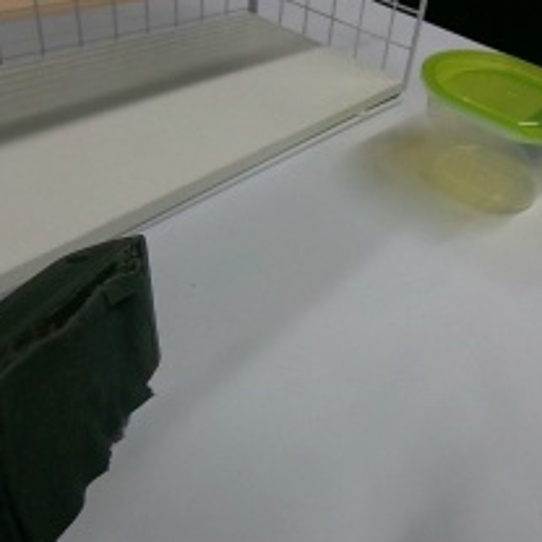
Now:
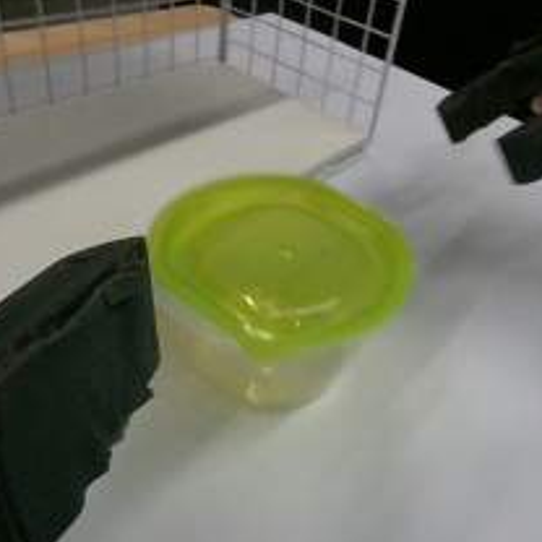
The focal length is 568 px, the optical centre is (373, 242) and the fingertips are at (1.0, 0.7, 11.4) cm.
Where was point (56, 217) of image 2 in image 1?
[85, 146]
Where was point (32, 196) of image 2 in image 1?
[62, 126]
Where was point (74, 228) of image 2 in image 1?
[103, 156]
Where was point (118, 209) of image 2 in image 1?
[148, 141]
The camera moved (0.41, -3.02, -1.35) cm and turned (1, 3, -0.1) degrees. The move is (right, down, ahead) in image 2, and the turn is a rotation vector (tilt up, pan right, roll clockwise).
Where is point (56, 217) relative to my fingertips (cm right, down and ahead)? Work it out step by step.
In image 1: (85, 146)
Lens distortion: small
Corrected for the turn = (85, 146) rotated by (-1, -3, 0.1) degrees = (48, 153)
Shift in y = 153 - 217 = -64 px
Pixels from centre = 153 - 242 = -89 px
Depth = (focal length * move down - pixels from centre * move ahead) / shift = (568 * (-3.02) - (-89) * (-1.35)) / (-64) = (-1715.36 - 120.15) / (-64) = -1835.51 / (-64) = 28.7 cm
Right of the camera = (x - centre x) * depth / focal length = (56 - 373) * 28.7 / 568 = -16.0 cm
Down from the camera = (y - centre y) * depth / focal length = (217 - 242) * 28.7 / 568 = -1.3 cm
Offset = (right, down, depth) - fingertips = (-16.0, -1.3, 28.7) - (1.0, 0.7, 11.4) = (-17.0, -2.0, 17.3) cm
Is that point where the fingertips would close? no
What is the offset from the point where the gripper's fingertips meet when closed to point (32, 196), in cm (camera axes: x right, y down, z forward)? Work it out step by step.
In image 1: (62, 126)
Lens distortion: small
Corrected for the turn = (62, 126) rotated by (-1, -3, 0.1) degrees = (24, 132)
Shift in y = 132 - 196 = -64 px
Pixels from centre = 132 - 242 = -110 px
Depth = (focal length * move down - pixels from centre * move ahead) / shift = (568 * (-3.02) - (-110) * (-1.35)) / (-64) = (-1715.36 - 148.5) / (-64) = -1863.86 / (-64) = 29.1 cm
Right of the camera: about -17.6 cm
Down from the camera: about -2.4 cm
Offset = (right, down, depth) - fingertips = (-17.6, -2.4, 29.1) - (1.0, 0.7, 11.4) = (-18.6, -3.1, 17.7) cm
Is that point where the fingertips would close? no
